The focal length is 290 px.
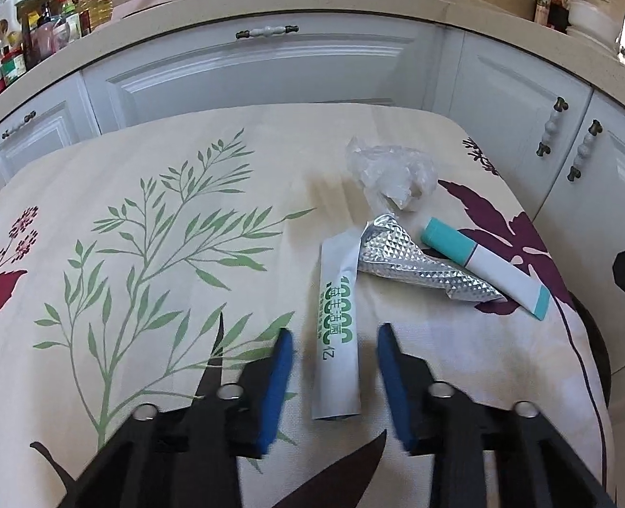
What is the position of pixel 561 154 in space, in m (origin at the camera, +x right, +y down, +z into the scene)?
(0.415, -0.176, 0.337)

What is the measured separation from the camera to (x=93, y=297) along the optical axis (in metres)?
0.143

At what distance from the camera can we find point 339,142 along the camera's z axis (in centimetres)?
24.7

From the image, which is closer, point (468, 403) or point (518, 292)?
point (468, 403)

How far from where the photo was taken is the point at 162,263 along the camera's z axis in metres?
0.159

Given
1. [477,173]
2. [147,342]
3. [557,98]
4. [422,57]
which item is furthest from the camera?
[422,57]

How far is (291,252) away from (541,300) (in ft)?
0.492

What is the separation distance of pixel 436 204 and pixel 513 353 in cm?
11.3

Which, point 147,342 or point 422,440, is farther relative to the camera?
point 147,342

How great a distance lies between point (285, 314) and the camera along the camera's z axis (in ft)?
0.447

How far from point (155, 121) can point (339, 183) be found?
11.42 inches

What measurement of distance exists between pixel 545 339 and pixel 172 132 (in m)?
0.383

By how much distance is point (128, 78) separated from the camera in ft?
1.371

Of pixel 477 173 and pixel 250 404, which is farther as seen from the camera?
pixel 477 173

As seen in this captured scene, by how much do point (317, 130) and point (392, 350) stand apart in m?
0.230

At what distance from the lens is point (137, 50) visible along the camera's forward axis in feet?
1.250

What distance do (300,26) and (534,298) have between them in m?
0.591

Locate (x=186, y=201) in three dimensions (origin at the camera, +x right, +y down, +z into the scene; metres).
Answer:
(-0.093, -0.038, 0.197)

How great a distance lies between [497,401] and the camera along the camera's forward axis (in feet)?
0.327

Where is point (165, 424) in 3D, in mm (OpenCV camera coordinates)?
(-42, 46, 64)

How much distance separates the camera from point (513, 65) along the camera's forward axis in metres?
0.364

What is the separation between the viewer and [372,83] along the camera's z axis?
0.582 m

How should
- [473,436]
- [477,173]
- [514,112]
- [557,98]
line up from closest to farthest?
[473,436] → [477,173] → [557,98] → [514,112]
